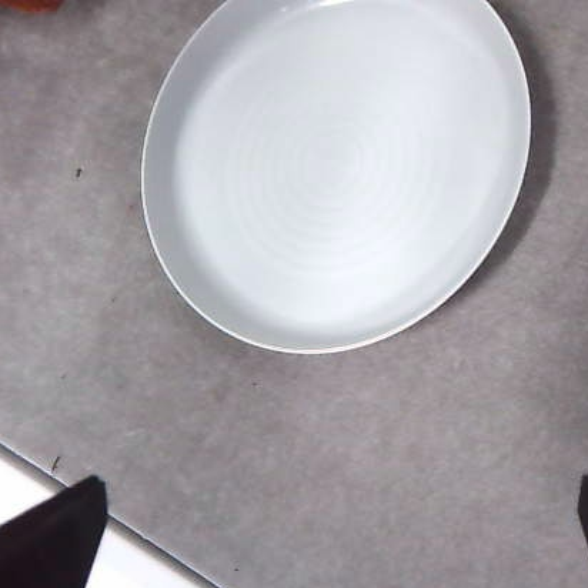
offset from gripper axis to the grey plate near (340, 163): Left by 0.002m, then up by 0.041m.
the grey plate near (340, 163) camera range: 0.301m.
